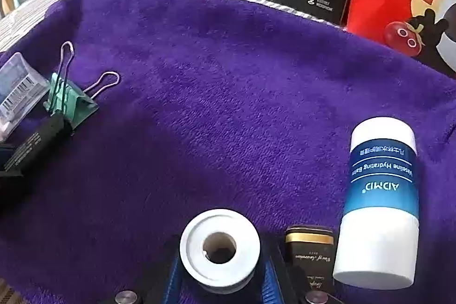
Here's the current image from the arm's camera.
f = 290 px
If this image were projected onto a thin screen and watched from in front of the screen, would the blue label at x=382, y=165 appear to the left or right of the white plastic tape spool at x=219, y=235? right
Dragging a cursor across the photo from the right edge to the left edge, which would it pass first, the white plastic tape spool at x=219, y=235 or the blue label at x=382, y=165? the blue label
